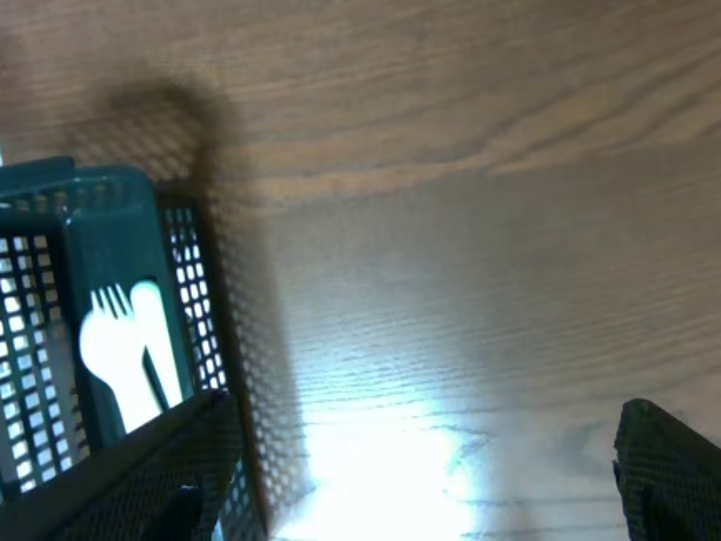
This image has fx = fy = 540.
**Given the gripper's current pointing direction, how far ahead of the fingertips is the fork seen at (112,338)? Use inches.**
9.3 in

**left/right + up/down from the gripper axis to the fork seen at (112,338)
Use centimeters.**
Left 21.7 cm; down 14.6 cm

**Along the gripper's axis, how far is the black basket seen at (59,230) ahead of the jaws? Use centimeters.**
26.7 cm

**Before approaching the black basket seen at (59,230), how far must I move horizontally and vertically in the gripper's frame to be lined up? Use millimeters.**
Left 254 mm; down 78 mm

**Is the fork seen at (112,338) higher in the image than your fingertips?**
Yes

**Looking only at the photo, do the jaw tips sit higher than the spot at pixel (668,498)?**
Yes

